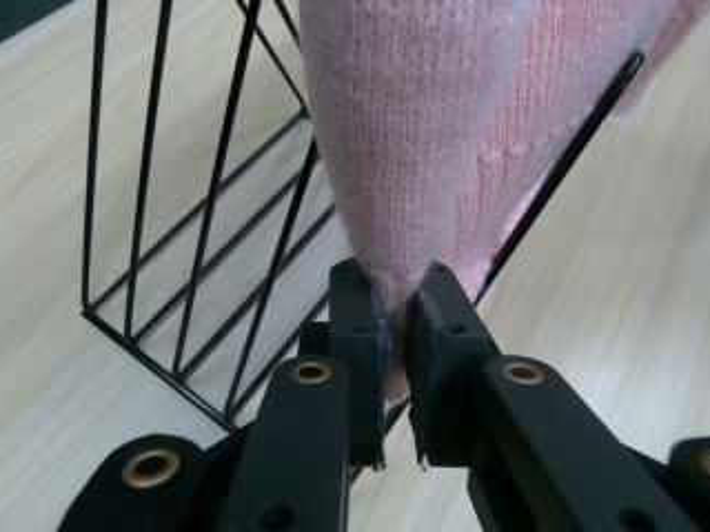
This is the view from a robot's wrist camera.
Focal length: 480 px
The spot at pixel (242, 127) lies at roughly 323 millimetres from the camera.
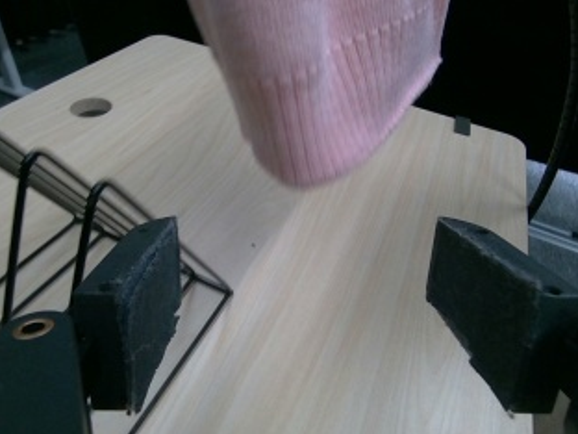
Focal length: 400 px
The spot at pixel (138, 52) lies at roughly 615 millimetres from the camera.
